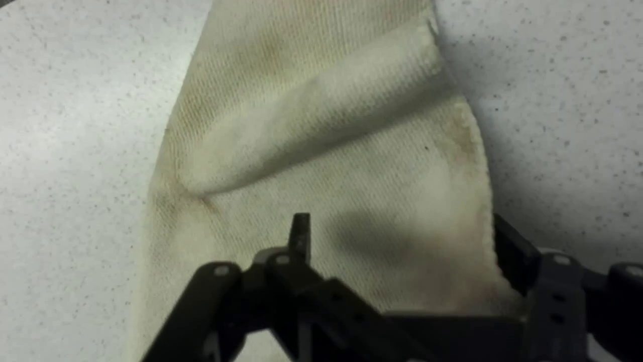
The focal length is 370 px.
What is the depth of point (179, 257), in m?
0.211
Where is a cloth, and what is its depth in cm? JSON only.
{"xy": [322, 127], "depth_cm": 15.2}
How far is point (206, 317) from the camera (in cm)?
9.2
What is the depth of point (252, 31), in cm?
17.1
